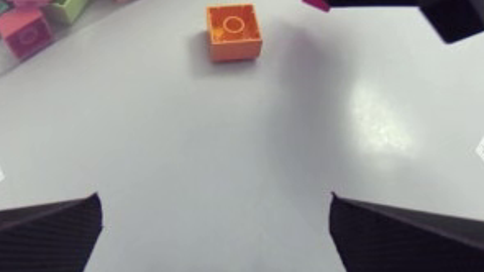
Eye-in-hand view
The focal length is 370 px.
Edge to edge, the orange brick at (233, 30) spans 3.4 centimeters.
